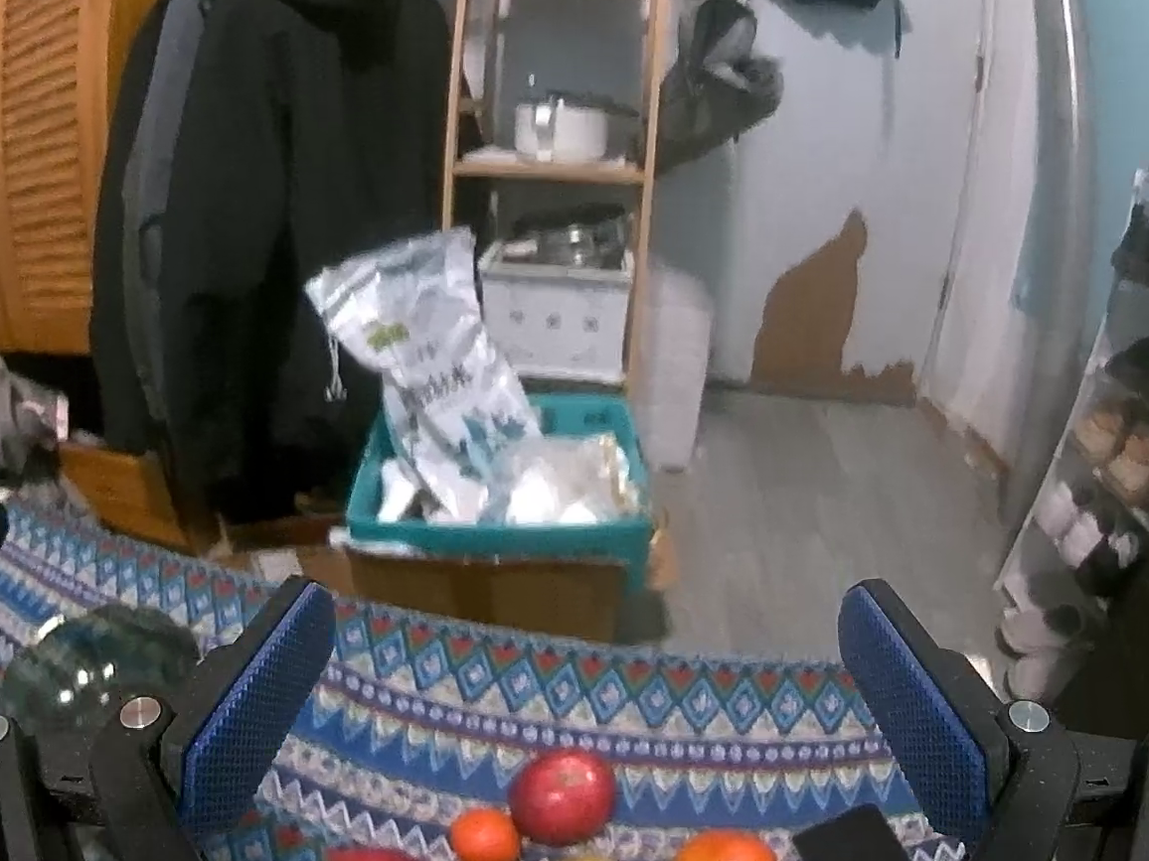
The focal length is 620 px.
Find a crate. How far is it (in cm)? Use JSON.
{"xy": [556, 324], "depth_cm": 88.3}
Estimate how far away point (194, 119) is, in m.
0.578
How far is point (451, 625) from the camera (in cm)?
48.7
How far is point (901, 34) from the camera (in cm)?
118.2
